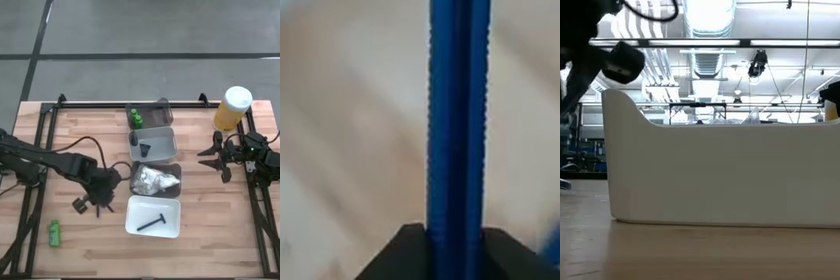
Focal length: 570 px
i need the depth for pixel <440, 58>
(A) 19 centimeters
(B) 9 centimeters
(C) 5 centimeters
B
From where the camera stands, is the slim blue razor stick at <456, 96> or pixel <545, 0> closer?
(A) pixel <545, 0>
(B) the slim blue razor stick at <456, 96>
B
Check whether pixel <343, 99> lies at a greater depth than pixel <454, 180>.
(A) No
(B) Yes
B
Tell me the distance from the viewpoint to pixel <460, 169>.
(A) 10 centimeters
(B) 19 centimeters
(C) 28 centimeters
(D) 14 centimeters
A
